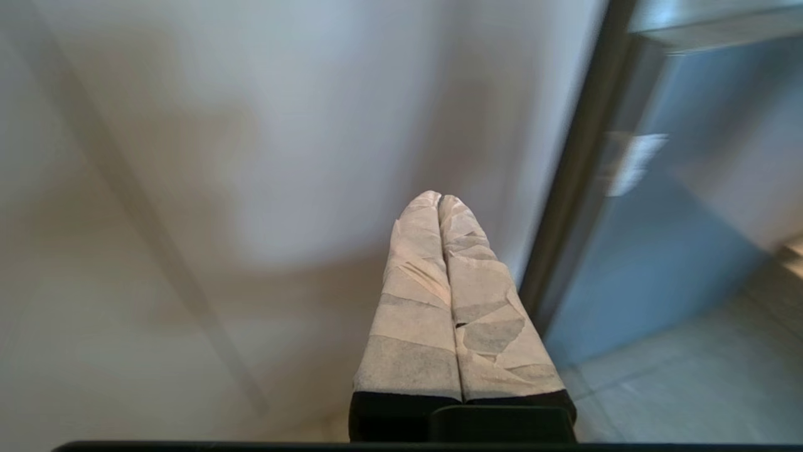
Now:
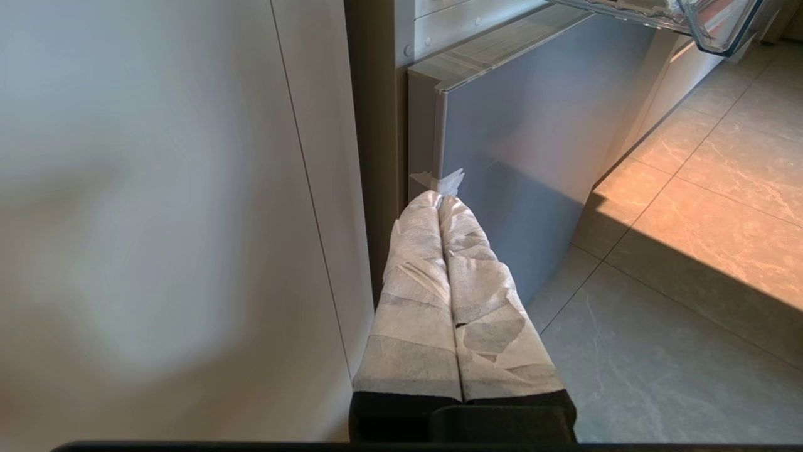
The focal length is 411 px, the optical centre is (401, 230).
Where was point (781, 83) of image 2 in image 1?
out of view
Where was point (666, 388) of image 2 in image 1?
[715, 391]
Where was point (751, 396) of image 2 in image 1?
out of view
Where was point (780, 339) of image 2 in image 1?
out of view
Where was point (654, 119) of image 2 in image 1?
hidden
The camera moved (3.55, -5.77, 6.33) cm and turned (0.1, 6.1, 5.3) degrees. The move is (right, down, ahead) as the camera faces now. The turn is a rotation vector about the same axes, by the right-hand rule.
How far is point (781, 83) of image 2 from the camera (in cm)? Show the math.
Match in image 1: out of view, so can't triangulate
Depth ≈ 199.2 cm
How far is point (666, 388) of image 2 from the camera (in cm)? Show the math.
Match in image 1: (715, 391)
Lens distortion: small
Corrected for the turn = (715, 391) rotated by (-0.1, -6.1, -5.3) degrees = (663, 355)
Disparity in y = 355 - 388 = -33 px
Pixels from centre = 355 - 230 = 125 px
Depth = (focal length × move down - pixels from centre × move ahead) / disparity = (411 × (-5.77) - 125 × 6.33) / (-33) = (-2371.47 - 791.25) / (-33) = -3162.72 / (-33) = 95.8 cm
